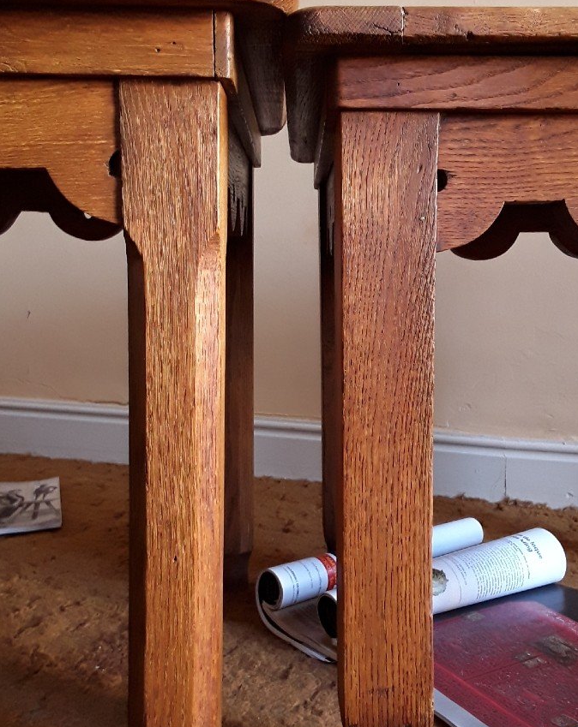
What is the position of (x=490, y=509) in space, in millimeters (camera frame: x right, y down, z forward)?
(394, 284, 1544)

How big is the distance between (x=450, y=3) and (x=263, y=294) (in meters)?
0.68

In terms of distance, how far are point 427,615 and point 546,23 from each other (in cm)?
48

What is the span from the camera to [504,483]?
5.23 ft

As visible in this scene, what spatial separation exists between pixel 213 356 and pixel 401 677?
0.31 meters

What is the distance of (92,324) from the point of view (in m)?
1.85

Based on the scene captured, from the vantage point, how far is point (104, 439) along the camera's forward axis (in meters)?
1.85

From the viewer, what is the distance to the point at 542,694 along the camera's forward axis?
0.84 meters

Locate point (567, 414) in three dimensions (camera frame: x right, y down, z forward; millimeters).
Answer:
(549, 100, 1563)

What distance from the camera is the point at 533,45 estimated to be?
0.62 metres

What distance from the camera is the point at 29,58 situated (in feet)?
1.98

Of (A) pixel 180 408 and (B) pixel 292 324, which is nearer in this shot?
(A) pixel 180 408

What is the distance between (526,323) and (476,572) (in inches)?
25.7

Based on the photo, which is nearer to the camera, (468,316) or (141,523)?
(141,523)

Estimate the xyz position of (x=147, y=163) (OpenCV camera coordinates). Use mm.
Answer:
(-109, -153, 612)

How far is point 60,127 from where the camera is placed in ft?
2.03

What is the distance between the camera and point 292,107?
847 mm

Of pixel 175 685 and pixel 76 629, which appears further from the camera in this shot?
pixel 76 629

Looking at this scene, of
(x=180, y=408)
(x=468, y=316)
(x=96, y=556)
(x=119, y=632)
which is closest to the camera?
(x=180, y=408)

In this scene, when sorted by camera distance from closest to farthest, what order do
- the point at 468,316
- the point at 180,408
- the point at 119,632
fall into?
the point at 180,408 → the point at 119,632 → the point at 468,316

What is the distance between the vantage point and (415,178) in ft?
2.09

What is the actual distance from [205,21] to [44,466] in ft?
4.55

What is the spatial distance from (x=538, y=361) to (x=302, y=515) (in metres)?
0.55
